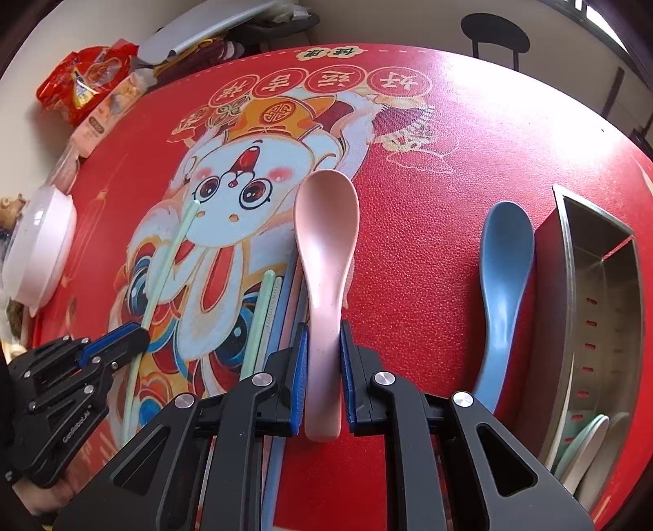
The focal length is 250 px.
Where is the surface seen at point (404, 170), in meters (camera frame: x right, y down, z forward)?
(0.058, -0.071, 0.161)

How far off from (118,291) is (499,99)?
44.1 centimetres

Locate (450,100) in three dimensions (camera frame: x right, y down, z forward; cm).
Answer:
(12.8, -17.0, 18.4)

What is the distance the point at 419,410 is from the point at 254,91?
1.125 ft

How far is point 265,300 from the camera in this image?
140 millimetres

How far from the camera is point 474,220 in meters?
0.14

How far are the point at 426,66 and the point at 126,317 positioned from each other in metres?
0.42

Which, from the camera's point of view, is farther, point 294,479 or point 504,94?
point 504,94

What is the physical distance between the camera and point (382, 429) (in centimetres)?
6.4

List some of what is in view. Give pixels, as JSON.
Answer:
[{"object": "steel holder", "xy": [565, 286]}]

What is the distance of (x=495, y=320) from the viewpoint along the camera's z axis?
10.1 cm

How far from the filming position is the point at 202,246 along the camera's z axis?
0.566 ft

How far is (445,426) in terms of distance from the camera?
0.198 ft

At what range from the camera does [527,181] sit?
13.8 centimetres

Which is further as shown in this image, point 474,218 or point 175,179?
point 175,179

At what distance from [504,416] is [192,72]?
2.701 ft

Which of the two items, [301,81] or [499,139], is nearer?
[499,139]

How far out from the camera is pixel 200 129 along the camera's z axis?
0.792 feet
